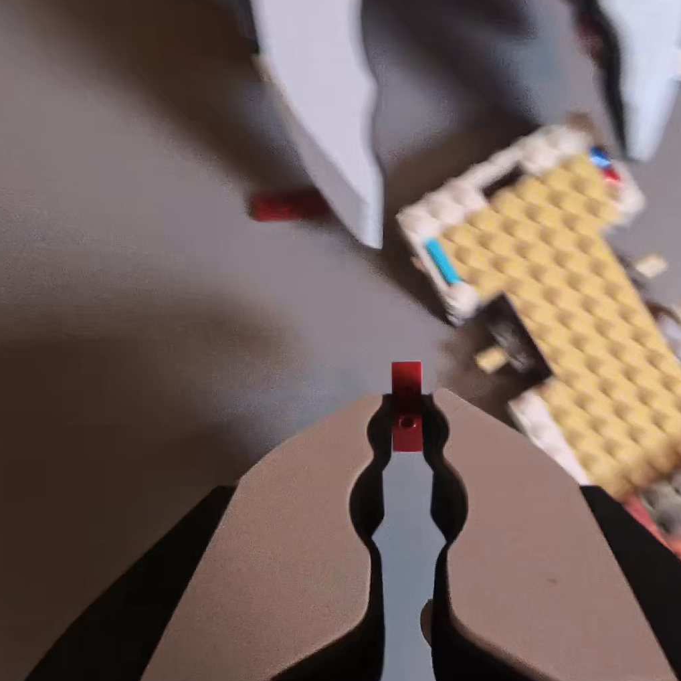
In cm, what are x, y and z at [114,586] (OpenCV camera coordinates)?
(-3.2, 3.6, 7.6)

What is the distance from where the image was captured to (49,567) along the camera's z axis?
18.5cm

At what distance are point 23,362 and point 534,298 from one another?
0.560ft

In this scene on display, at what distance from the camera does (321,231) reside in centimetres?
19.3

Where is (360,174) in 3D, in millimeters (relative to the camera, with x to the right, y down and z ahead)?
(7, -41, 152)

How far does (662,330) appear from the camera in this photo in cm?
15.1

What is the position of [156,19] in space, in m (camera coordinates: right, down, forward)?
(-0.059, -0.104, 0.216)

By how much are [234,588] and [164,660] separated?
1.3 cm

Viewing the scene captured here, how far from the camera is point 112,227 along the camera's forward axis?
20.5cm

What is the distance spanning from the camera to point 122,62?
8.48 inches

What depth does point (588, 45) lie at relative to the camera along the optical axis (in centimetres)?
19.0

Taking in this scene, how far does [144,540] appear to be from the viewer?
0.18 metres

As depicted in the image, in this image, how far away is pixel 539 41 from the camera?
19.3 centimetres

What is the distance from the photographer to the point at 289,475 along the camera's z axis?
97 mm
